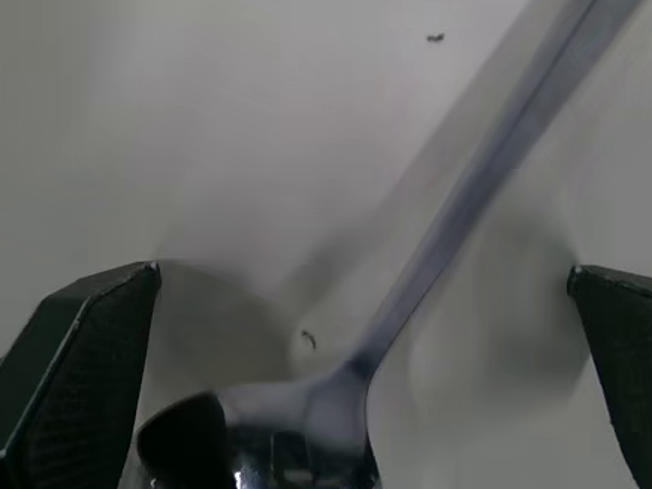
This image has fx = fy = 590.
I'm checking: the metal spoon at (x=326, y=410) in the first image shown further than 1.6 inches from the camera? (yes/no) Yes
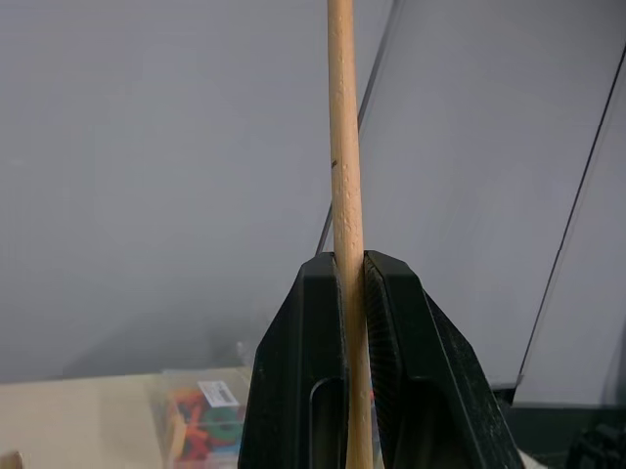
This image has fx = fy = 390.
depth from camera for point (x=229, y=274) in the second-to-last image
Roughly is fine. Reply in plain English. The depth is 4 inches.
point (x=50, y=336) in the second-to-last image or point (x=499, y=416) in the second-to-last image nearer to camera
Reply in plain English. That would be point (x=50, y=336) in the second-to-last image.
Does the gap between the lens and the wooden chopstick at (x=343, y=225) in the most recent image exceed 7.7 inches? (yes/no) No
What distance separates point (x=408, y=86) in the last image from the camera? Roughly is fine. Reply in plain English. It's about 32 inches away.
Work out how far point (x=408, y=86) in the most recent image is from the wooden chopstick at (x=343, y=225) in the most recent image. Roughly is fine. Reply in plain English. My estimate is 32 inches.
